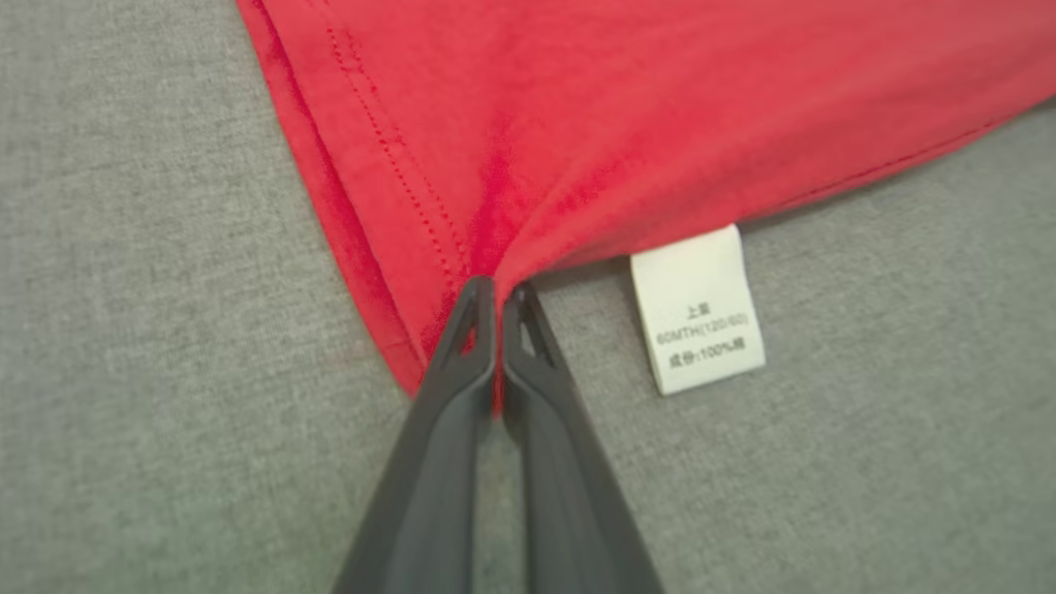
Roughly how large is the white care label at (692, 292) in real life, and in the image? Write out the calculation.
Physical size: about 3.1 cm
Edges: (681, 241), (713, 381)
Size in the image = sqrt((713 - 681)^2 + (381 - 241)^2) = 144 px
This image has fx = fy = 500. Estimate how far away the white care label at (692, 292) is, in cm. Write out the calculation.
Distance = focal length * physical size / size in the image = 500 * 3.1 / 144 = 10.8 cm
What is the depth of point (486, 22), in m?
0.141
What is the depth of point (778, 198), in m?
0.123
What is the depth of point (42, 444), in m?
0.086
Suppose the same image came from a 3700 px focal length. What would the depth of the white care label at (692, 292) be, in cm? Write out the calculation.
Distance = focal length * physical size / size in the image = 3700 * 3.1 / 144 = 79.7 cm
